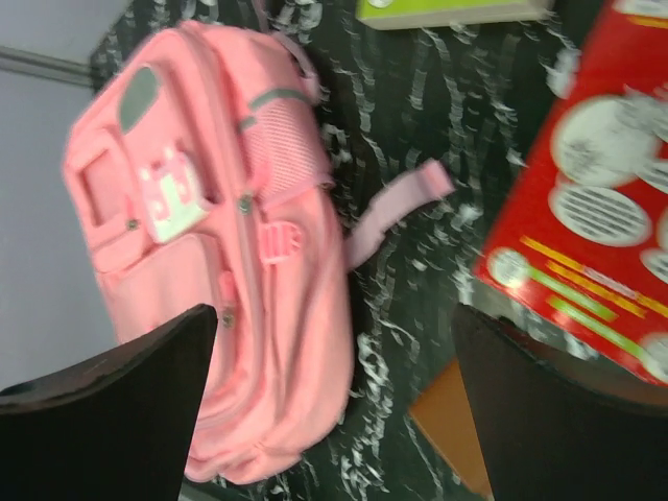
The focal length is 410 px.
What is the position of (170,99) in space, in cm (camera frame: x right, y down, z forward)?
(-14.8, -13.7, 35.9)

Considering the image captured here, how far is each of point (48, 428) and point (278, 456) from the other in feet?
1.134

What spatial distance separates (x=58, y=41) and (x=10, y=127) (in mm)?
163

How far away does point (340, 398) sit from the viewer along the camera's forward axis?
14.08 inches

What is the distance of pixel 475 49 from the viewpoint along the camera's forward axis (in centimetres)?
27.6

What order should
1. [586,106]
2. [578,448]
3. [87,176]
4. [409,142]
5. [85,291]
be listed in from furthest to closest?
[85,291], [87,176], [409,142], [586,106], [578,448]

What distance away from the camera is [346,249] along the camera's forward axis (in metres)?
0.353

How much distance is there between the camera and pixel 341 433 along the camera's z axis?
1.273ft

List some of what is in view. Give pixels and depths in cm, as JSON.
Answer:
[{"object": "bag", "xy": [219, 261], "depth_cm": 34.7}]

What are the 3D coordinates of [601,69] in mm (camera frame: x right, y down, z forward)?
(141, -99, 216)

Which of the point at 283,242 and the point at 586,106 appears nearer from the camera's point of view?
the point at 586,106

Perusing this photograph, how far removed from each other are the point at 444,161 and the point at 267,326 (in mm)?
186

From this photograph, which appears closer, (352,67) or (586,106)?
(586,106)

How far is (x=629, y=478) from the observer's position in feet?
0.197

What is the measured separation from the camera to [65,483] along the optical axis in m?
0.069

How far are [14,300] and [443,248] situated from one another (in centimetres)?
66.8

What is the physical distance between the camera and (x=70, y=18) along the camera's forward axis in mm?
622

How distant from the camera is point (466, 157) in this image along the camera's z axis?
0.940 ft
